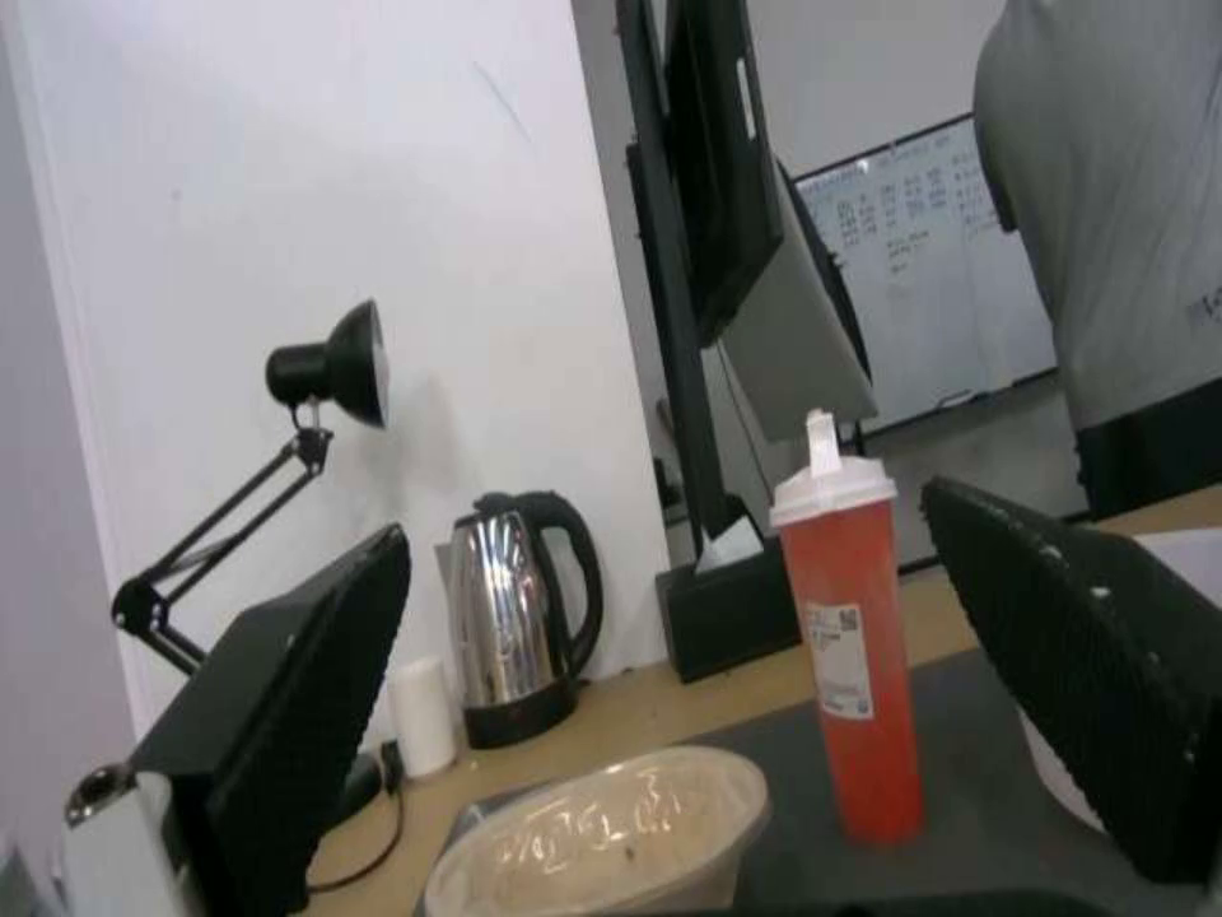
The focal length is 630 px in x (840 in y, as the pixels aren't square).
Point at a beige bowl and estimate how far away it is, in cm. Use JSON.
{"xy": [651, 832], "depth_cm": 43.3}
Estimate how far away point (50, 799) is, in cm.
86.0
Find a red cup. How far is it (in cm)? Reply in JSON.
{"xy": [834, 507], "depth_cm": 40.0}
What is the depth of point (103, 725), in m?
0.930
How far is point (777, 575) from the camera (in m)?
0.817
